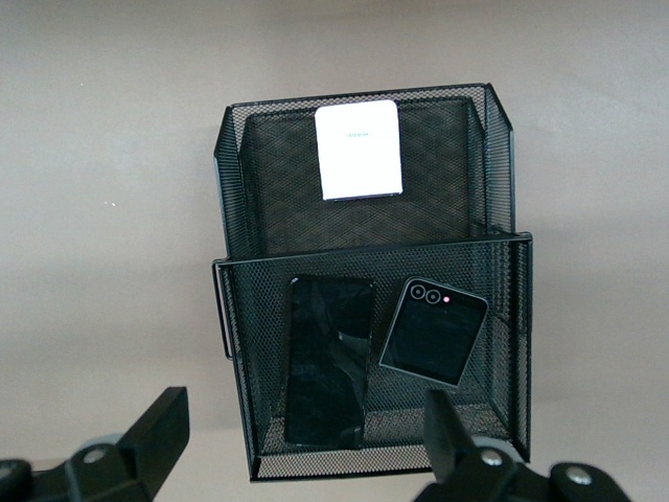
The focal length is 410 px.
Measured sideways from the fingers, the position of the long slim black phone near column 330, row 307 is 0.7 cm to the right.
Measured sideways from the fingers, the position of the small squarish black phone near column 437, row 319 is 9.5 cm to the right.
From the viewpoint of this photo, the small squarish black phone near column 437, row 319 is 33.4 cm away.
